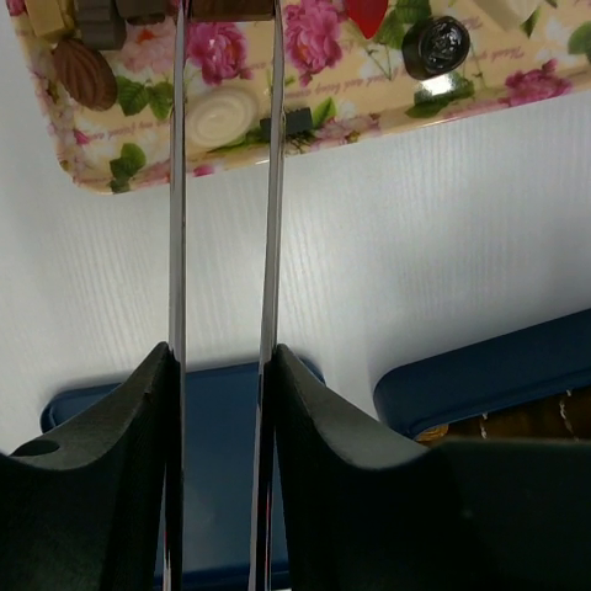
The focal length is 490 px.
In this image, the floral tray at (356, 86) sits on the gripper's right.
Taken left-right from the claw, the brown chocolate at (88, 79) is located 0.06 meters left.
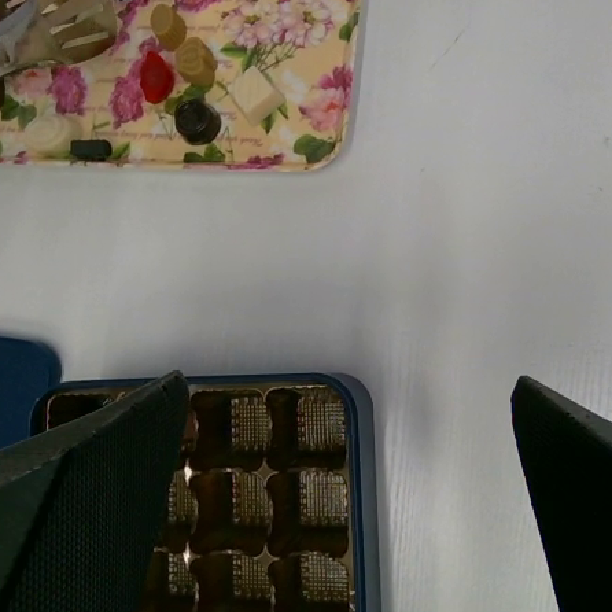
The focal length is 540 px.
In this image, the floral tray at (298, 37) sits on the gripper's left.
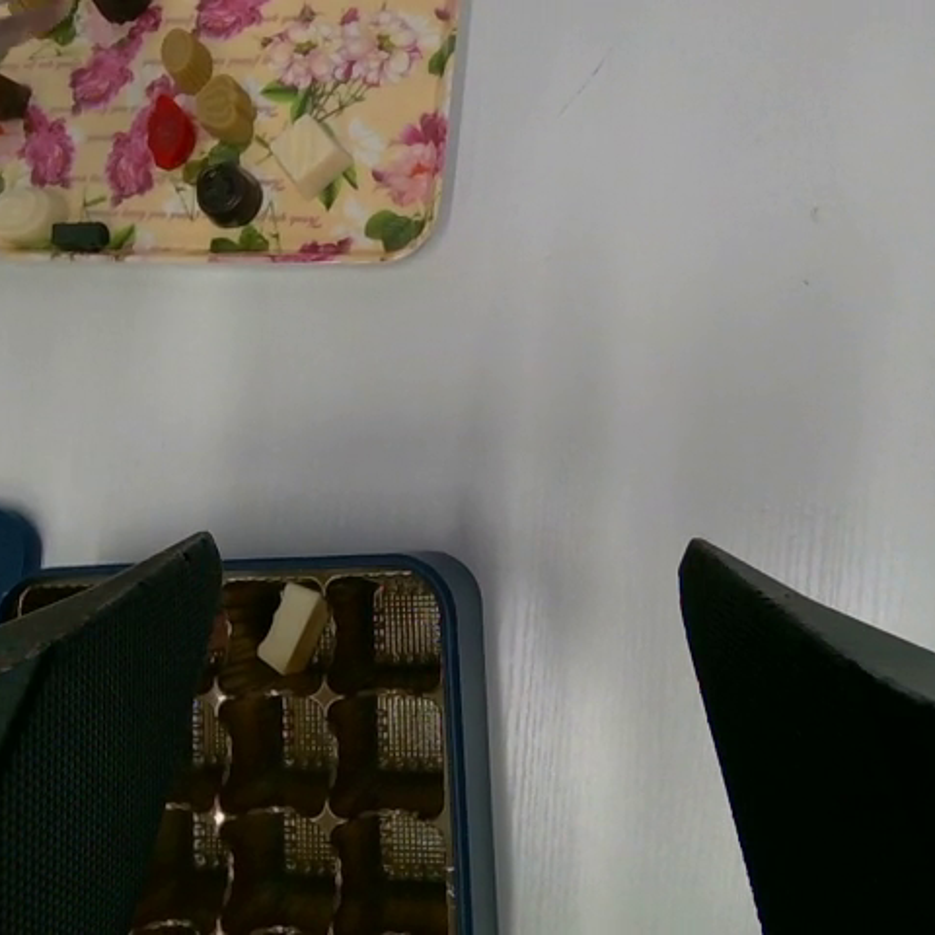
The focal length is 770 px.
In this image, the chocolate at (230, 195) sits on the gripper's left.
